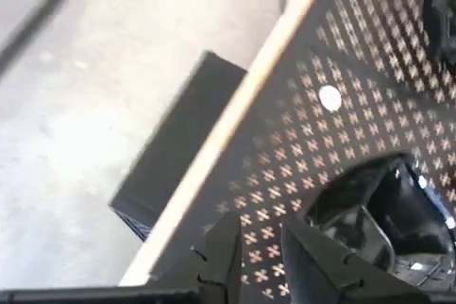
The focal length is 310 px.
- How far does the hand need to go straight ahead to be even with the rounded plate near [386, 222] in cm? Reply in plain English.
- 4.7 cm or so.
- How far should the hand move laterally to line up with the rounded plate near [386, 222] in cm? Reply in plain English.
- About 6.9 cm right.
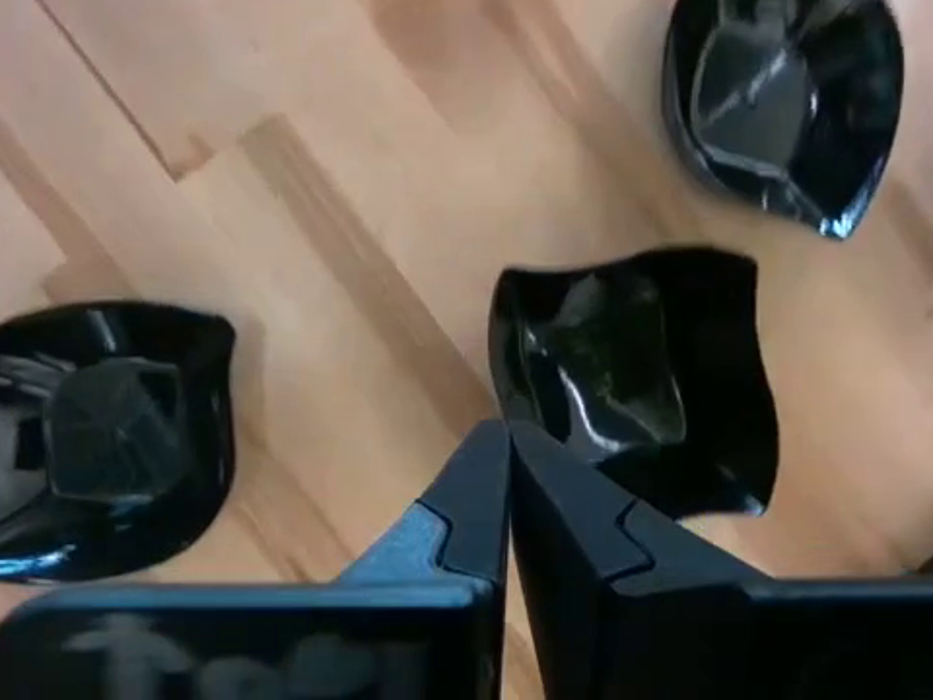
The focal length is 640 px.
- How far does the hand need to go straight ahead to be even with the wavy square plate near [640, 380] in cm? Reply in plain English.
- 11.4 cm or so.
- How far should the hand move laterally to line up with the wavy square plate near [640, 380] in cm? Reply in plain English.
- About 5.4 cm right.
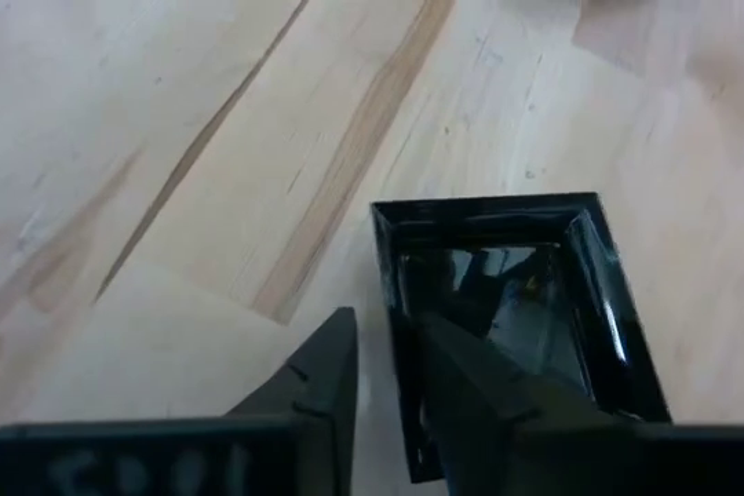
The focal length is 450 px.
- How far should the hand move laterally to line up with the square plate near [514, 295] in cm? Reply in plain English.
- About 3.0 cm right.
